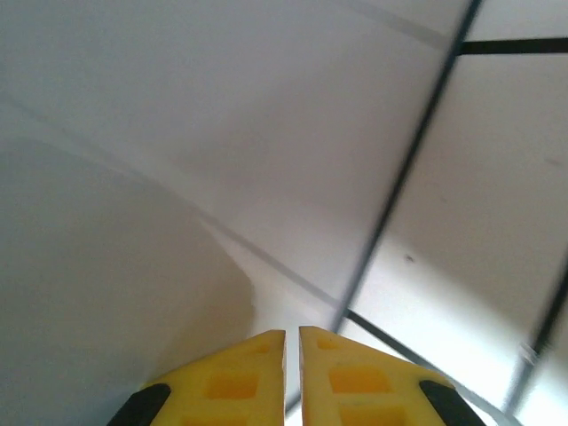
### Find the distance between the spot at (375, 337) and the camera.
roughly 13.0 centimeters

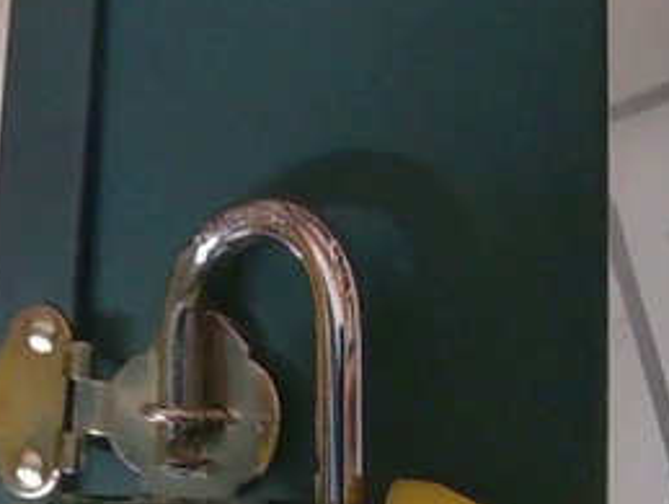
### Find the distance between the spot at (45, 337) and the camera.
roughly 12.3 centimeters

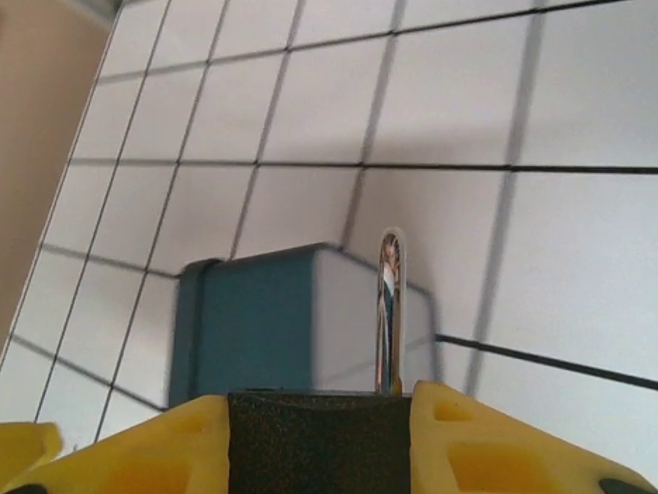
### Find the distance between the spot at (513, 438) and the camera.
roughly 7.4 centimeters

